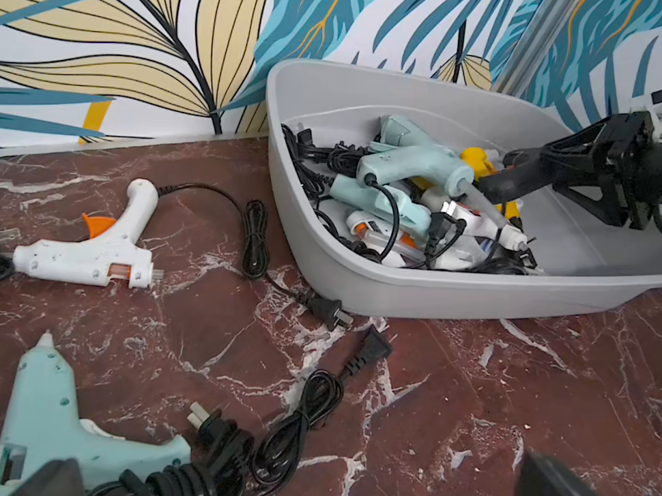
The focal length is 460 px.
**Question:** Is it left or right that the white glue gun seen at (97, 259) needs to move in order to be horizontally centred in the image?
**Answer:** right

**Question:** If the gripper's fingertips can go 10cm, is the mint glue gun seen at (42, 435) close enough to reach in a straight line?
**Answer:** No

**Question:** Starting at the mint glue gun seen at (42, 435) in the picture, would you move down or up to reach the white glue gun seen at (97, 259)?
**Answer:** up

